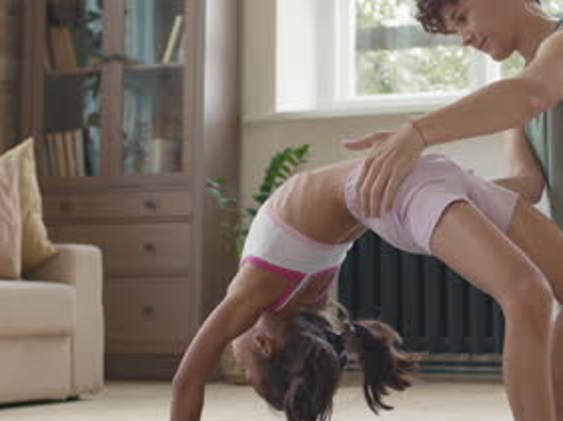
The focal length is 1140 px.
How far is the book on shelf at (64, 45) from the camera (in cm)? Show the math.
Edges: (59, 25), (65, 70)
Physical size ≈ 19.5 cm
Apparent size = sqrt((65 - 59)^2 + (70 - 25)^2) = 45 px
Depth = focal length * physical size / apparent size = 1140 * 19.5 / 45 = 494.0 cm
